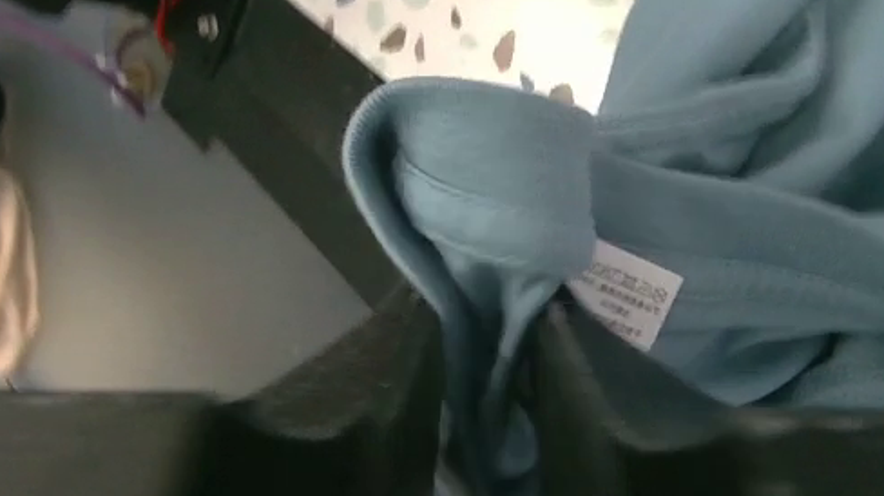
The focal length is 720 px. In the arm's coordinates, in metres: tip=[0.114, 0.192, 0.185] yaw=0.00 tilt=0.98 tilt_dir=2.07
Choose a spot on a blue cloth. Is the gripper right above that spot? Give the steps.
Blue cloth: at (821, 140)
Going straight down, the gripper lands at: (734, 201)
Error right in the picture ≈ 0.045 m
Error up in the picture ≈ 0.026 m
Picture right, in the arm's axes = (cos(yaw), sin(yaw)) = (cos(0.00), sin(0.00)) = (1.000, 0.000)
Picture up, in the arm's axes = (-sin(yaw), cos(yaw)) = (0.000, 1.000)
Move = error right × picture right + error up × picture up = 0.045 × (1.000, 0.000) + 0.026 × (0.000, 1.000) = (0.045, 0.026) m
Target = tip + move = (0.114, 0.192) + (0.045, 0.026) = (0.159, 0.218) m
Distance to move = √(0.045² + 0.026²) = 0.052 m
Lined up (within 0.02 m)? 0.052 ≥ 0.02, so no
